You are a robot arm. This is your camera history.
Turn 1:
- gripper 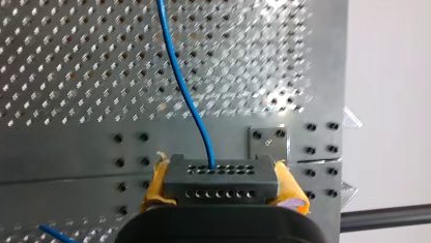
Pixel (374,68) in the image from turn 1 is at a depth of 41.9 cm.
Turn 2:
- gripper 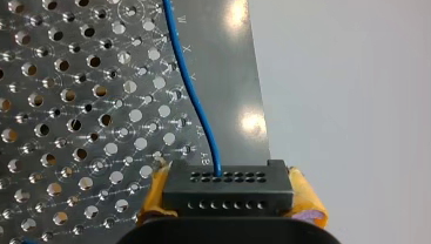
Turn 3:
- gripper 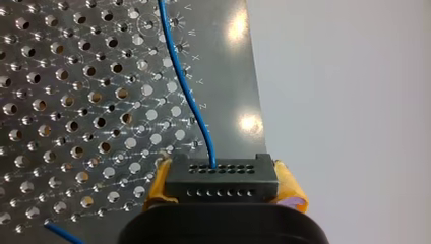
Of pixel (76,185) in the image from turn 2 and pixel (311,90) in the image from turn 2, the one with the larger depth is pixel (311,90) in the image from turn 2.
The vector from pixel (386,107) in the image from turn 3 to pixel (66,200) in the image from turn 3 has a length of 30.1 cm.
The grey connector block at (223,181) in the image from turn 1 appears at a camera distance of 10.7 cm.
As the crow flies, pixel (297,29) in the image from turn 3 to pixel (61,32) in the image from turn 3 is 19.8 cm.
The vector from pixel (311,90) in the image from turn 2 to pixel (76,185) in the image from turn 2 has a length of 19.0 cm.
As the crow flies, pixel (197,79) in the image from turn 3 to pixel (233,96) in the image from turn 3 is 3.3 cm.
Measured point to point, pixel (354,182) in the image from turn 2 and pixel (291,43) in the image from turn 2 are 12.6 cm apart.
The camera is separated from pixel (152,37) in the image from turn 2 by 24.5 cm.
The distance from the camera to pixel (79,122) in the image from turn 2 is 23.9 cm.
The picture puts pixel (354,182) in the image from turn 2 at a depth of 29.4 cm.
